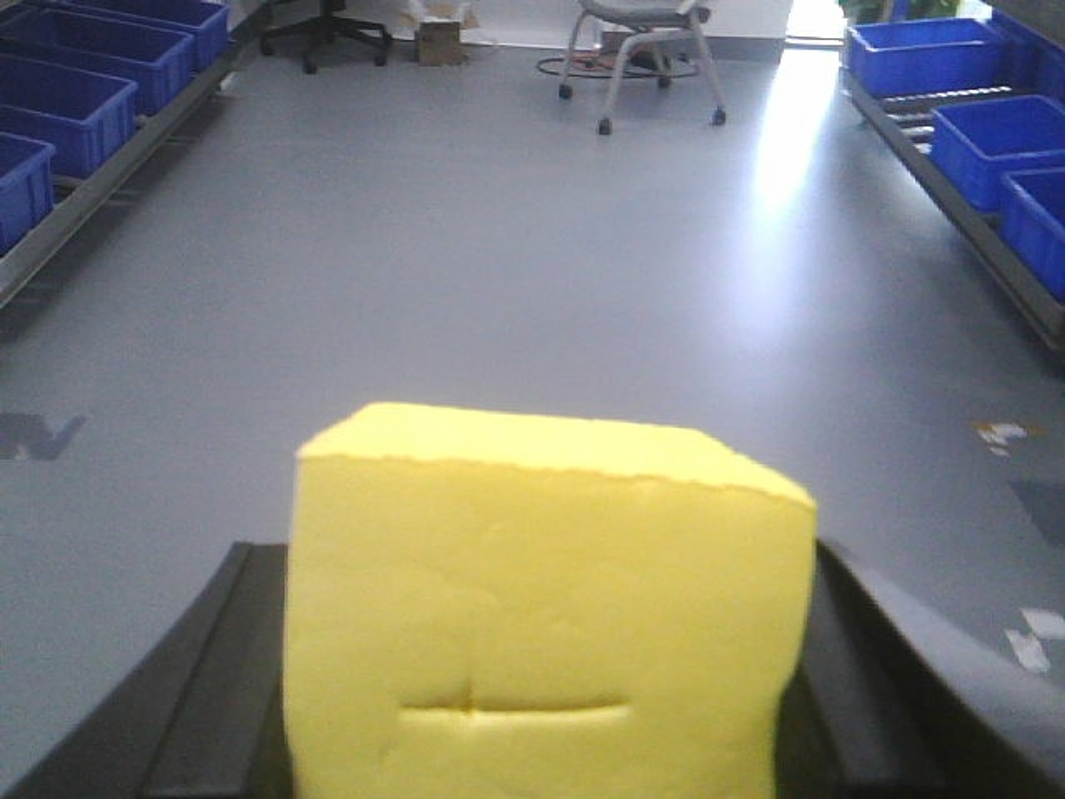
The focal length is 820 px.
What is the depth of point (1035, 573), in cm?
148.3
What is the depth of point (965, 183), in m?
2.23
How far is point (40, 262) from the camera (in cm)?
196.4
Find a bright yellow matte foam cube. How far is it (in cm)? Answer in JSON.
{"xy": [544, 608], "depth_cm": 8.2}
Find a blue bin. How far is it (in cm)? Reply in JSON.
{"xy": [94, 124], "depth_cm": 212.1}
